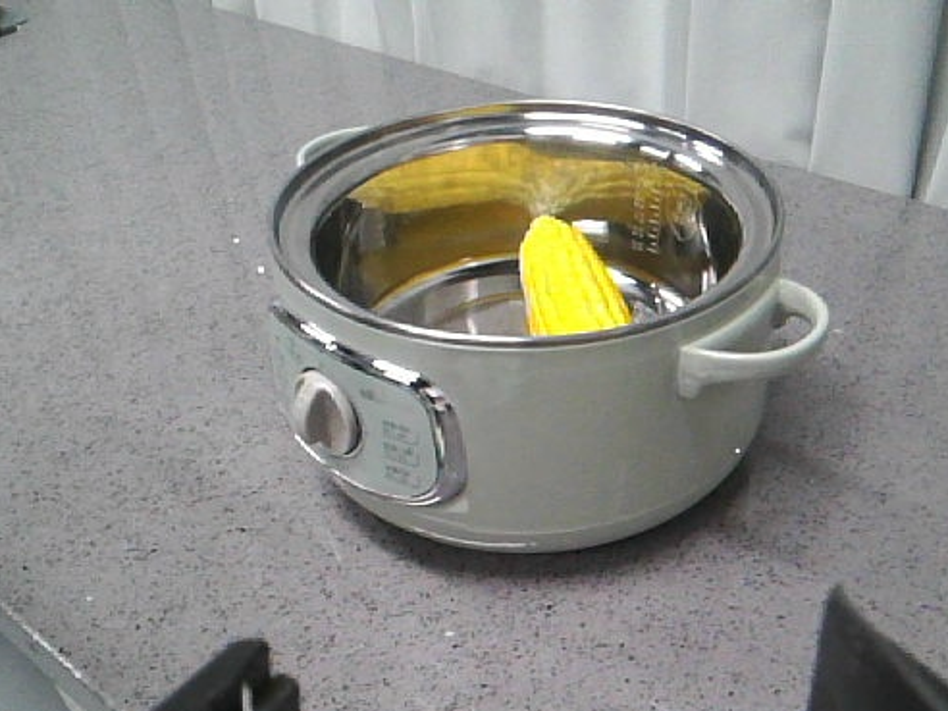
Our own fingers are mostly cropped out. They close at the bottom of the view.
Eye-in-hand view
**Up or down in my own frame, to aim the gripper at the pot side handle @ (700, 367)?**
Down.

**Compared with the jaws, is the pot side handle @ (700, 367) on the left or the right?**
Right.

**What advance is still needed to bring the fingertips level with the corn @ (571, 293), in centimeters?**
35.3 cm.

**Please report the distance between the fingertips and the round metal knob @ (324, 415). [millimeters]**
304 mm.

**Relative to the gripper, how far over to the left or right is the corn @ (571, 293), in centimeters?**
Right: 1.4 cm.

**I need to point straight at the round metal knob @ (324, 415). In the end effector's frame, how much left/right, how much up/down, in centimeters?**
Left: 9.2 cm; down: 6.1 cm.

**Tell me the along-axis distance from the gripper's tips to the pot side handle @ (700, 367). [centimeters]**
26.4 cm.

